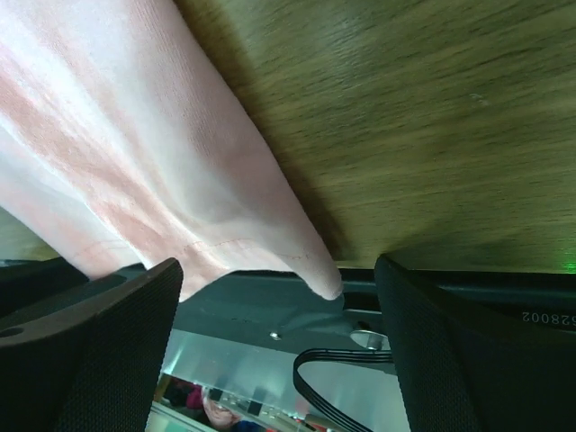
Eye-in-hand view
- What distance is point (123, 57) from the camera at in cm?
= 10.5
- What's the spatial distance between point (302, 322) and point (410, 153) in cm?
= 16.6
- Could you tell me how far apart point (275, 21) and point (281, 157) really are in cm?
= 4.4
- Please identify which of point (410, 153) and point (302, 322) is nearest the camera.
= point (410, 153)
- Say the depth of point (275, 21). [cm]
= 8.1
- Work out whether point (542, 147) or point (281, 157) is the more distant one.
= point (281, 157)
